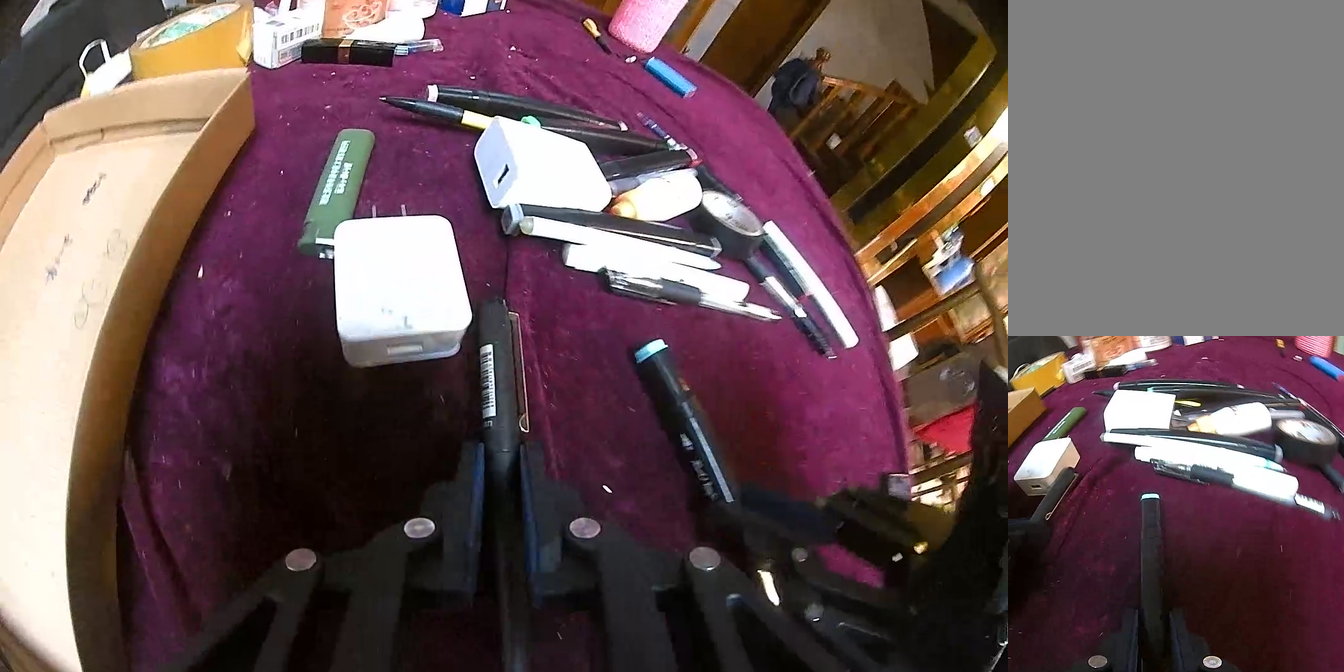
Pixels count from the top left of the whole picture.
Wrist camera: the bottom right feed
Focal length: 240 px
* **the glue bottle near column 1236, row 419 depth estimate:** 19.1 cm.
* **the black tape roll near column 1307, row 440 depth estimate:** 16.4 cm.
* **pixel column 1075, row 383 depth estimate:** 34.5 cm.
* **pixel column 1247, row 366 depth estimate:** 31.7 cm.
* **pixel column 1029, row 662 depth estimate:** 10.5 cm.
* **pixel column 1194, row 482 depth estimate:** 17.8 cm.
